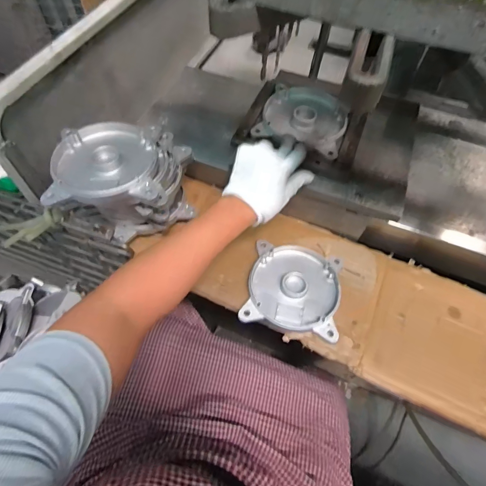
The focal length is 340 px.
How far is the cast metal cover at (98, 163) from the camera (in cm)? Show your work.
Edges: (49, 162), (155, 162)
Physical size ≈ 15.0 cm
Size in the image = 155 − 49 = 106 px
Depth = focal length × physical size / size in the image = 340 × 15.0 / 106 = 48.1 cm
